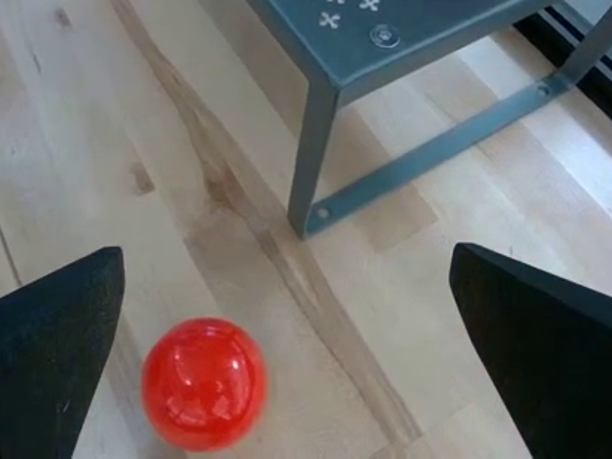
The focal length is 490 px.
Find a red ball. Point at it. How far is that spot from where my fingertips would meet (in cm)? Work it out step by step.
Where the fingertips would meet: pixel (300, 271), depth ≈ 10.9 cm
Red ball: pixel (205, 383), depth ≈ 19.3 cm
Forward = object depth - fingertip depth = 19.3 - 10.9 = 8.4 cm
Right of the fingertips ≈ -2.9 cm
Down from the fingertips ≈ 5.9 cm
Straight-line distance = sqrt(forward^2 + right^2 + down^2) = sqrt(8.4^2 + (-2.9)^2 + 5.9^2) = 10.7 cm
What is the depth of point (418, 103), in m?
0.307
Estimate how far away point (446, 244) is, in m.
0.265
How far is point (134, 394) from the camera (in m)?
0.230
